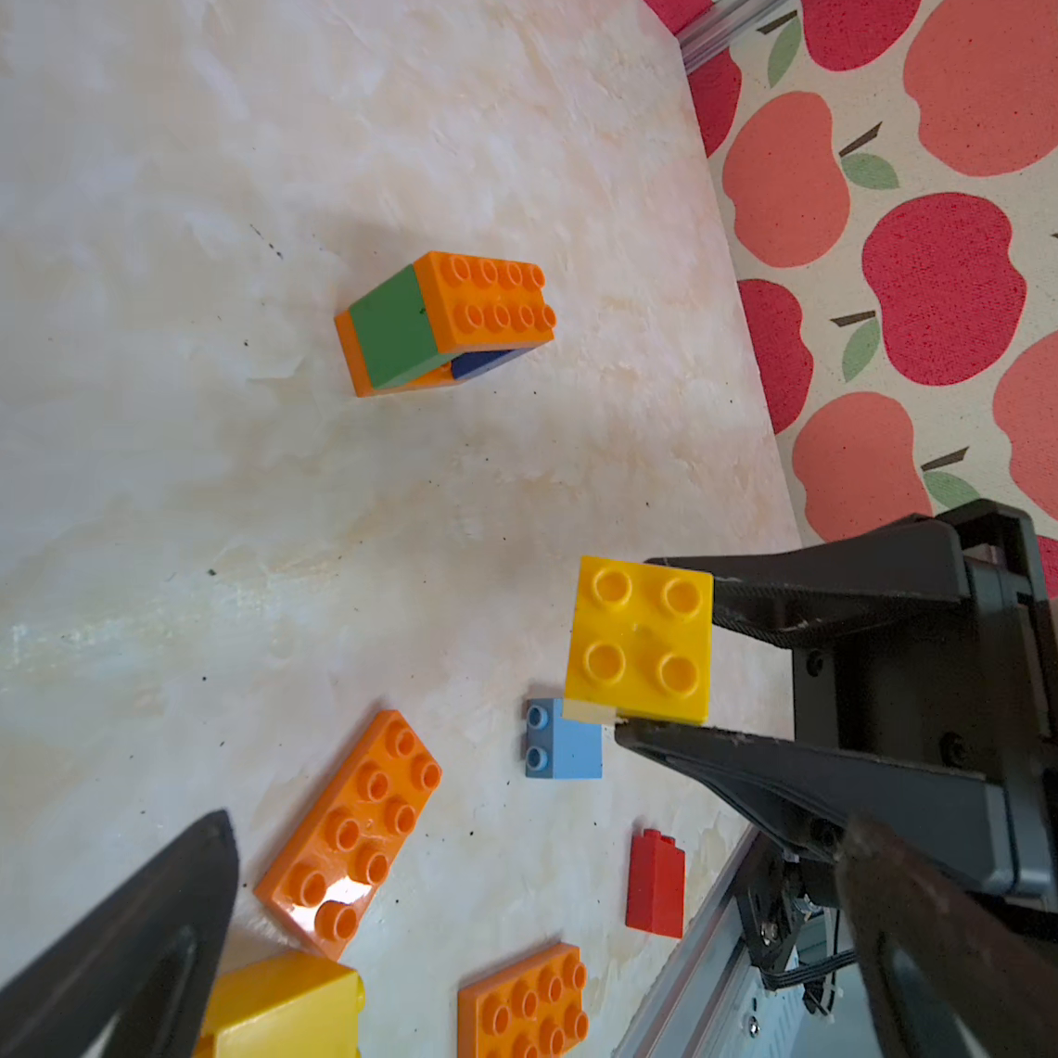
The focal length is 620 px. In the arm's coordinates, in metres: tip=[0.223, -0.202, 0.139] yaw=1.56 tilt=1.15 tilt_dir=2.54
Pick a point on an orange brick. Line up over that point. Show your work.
Orange brick: pixel (329, 870)
Spot straight below the gripper: (171, 808)
Error right in the picture ≈ 0.045 m
Error up in the picture ≈ -0.018 m
Picture right, in the arm's axes = (cos(yaw), sin(yaw)) = (cos(1.56), sin(1.56)) = (0.011, 1.000)
Picture up, in the arm's axes = (-sin(yaw), cos(yaw)) = (-1.000, 0.011)
Move = error right · picture right + error up · picture up = 0.045 · (0.011, 1.000) + (-0.018) · (-1.000, 0.011) = (0.018, 0.045) m
New position = tip + move = (0.223, -0.202) + (0.018, 0.045) = (0.241, -0.157) m
Length of the move = √(0.018² + 0.045²) = 0.048 m
Already lined up (within 0.02 m)? 0.048 ≥ 0.02, so no
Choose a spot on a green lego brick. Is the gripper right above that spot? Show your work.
Green lego brick: pixel (391, 322)
Spot straight below the gripper: (171, 808)
Error right in the picture ≈ 0.031 m
Error up in the picture ≈ 0.152 m
Picture right, in the arm's axes = (cos(yaw), sin(yaw)) = (cos(1.56), sin(1.56)) = (0.011, 1.000)
Picture up, in the arm's axes = (-sin(yaw), cos(yaw)) = (-1.000, 0.011)
Move = error right · picture right + error up · picture up = 0.031 · (0.011, 1.000) + 0.152 · (-1.000, 0.011) = (-0.152, 0.033) m
New position = tip + move = (0.223, -0.202) + (-0.152, 0.033) = (0.071, -0.169) m
Length of the move = √((-0.152)² + 0.033²) = 0.156 m
Lined up (within 0.02 m)? 0.156 ≥ 0.02, so no
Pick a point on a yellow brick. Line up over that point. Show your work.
Yellow brick: pixel (638, 657)
Spot straight below the gripper: (171, 808)
Error right in the picture ≈ 0.035 m
Error up in the picture ≈ 0.029 m
Picture right, in the arm's axes = (cos(yaw), sin(yaw)) = (cos(1.56), sin(1.56)) = (0.011, 1.000)
Picture up, in the arm's axes = (-sin(yaw), cos(yaw)) = (-1.000, 0.011)
Move = error right · picture right + error up · picture up = 0.035 · (0.011, 1.000) + 0.029 · (-1.000, 0.011) = (-0.029, 0.035) m
New position = tip + move = (0.223, -0.202) + (-0.029, 0.035) = (0.194, -0.167) m
Length of the move = √((-0.029)² + 0.035²) = 0.045 m
Already lined up (within 0.02 m)? 0.045 ≥ 0.02, so no
